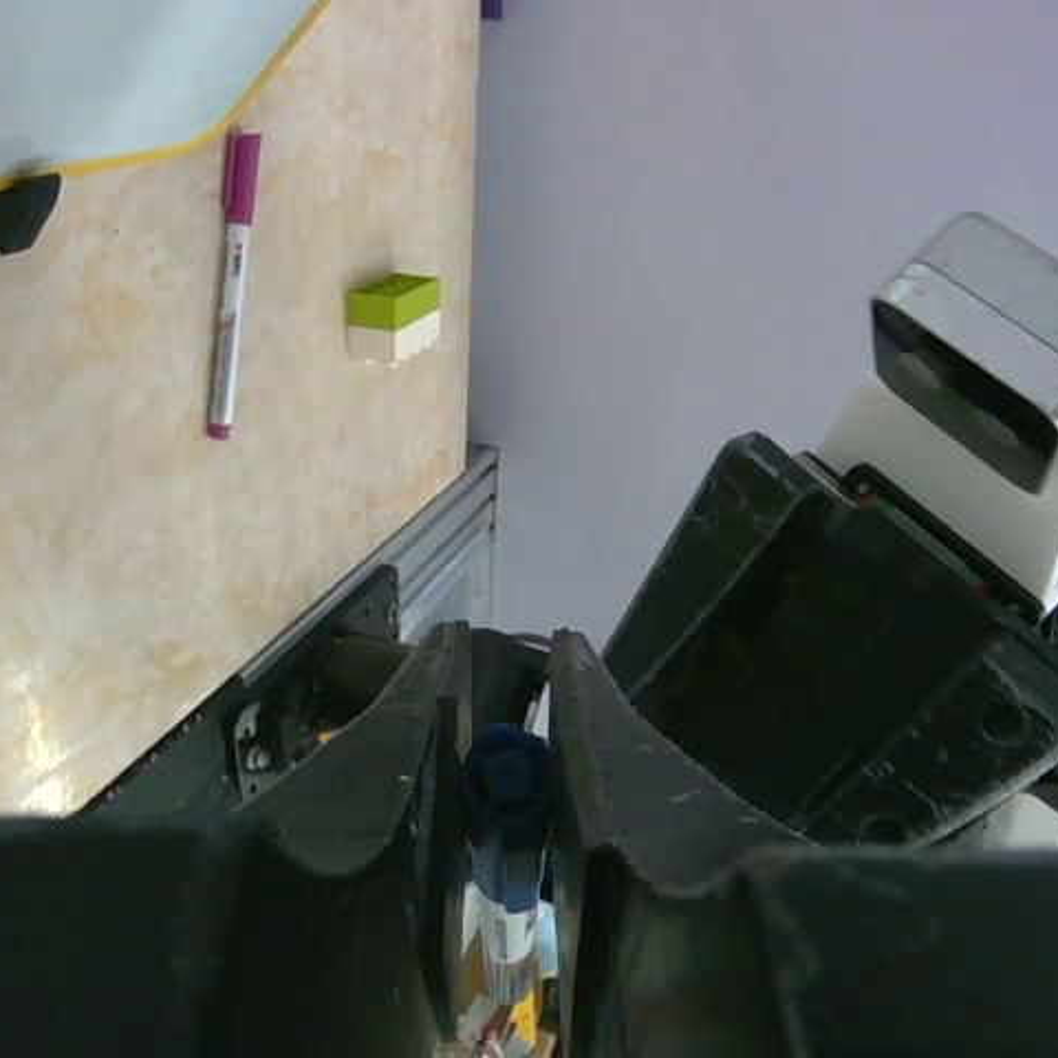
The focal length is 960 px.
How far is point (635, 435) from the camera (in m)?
0.81
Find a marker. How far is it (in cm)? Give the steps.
Location: (219, 408)
Opposite edges: (213, 436), (244, 136)
Span in the image = sqrt((244 - 213)^2 + (436 - 136)^2) = 302 px
Actual span ≈ 13.8 cm
Depth = focal length * actual span / span in the image = 960 * 13.8 / 302 = 43.9 cm
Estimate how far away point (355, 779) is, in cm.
9.1
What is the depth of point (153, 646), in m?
0.45
